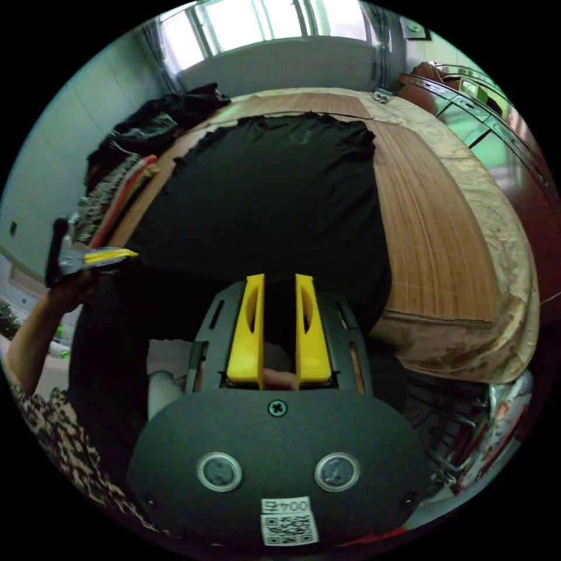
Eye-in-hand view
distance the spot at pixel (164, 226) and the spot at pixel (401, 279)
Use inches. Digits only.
22
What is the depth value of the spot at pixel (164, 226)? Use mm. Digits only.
356
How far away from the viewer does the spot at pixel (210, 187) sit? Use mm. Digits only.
374
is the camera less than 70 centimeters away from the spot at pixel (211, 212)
Yes
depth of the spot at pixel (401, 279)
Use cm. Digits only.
23
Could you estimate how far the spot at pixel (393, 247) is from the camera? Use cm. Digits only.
25
